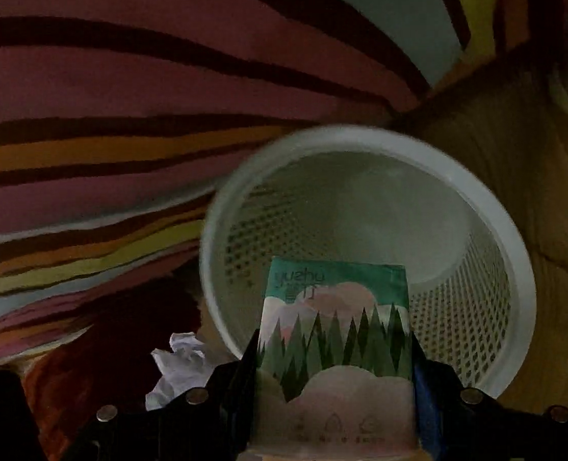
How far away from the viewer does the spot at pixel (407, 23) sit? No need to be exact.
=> 4 in
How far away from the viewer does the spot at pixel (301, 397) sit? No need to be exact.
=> 3 in
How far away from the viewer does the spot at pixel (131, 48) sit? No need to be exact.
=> 3 in
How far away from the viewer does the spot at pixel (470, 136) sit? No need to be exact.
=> 12 in
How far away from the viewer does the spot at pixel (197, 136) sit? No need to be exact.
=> 5 in
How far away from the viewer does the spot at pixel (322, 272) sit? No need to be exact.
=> 4 in
